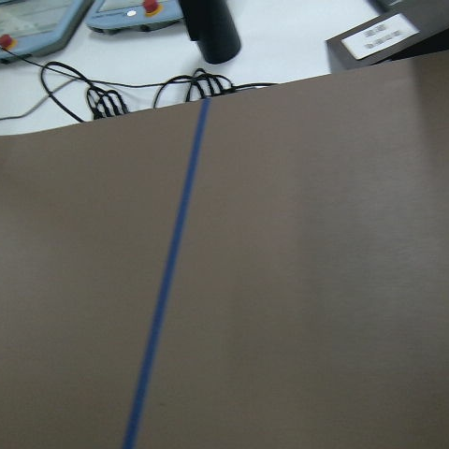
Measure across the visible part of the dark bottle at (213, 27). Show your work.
True size ≈ 7.4 cm
Opposite edges: (189, 35), (233, 21)
Apparent size = √((233 − 189)² + (35 − 21)²) = 46 px
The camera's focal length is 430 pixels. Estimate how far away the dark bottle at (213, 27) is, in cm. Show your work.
Depth = focal length × true size ÷ apparent size = 430 × 7.4 ÷ 46 = 69.2 cm
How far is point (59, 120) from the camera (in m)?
0.762
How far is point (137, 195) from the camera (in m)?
0.465
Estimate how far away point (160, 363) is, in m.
0.358
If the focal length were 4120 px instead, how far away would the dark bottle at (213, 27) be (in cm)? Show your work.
Depth = focal length × true size ÷ apparent size = 4120 × 7.4 ÷ 46 = 662.8 cm
